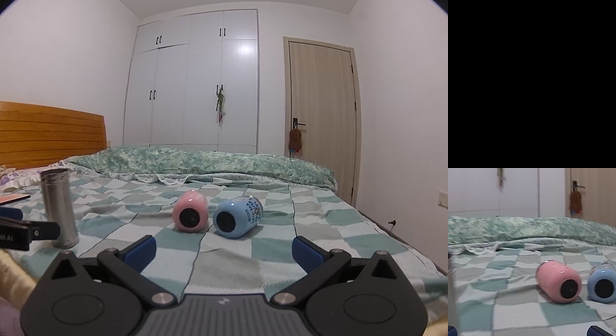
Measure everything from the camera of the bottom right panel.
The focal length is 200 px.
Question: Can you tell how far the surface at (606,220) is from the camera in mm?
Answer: 2371 millimetres

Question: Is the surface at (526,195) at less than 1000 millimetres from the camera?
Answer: nope

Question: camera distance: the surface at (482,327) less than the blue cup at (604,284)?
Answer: yep

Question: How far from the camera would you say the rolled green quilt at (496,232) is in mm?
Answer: 1128 millimetres

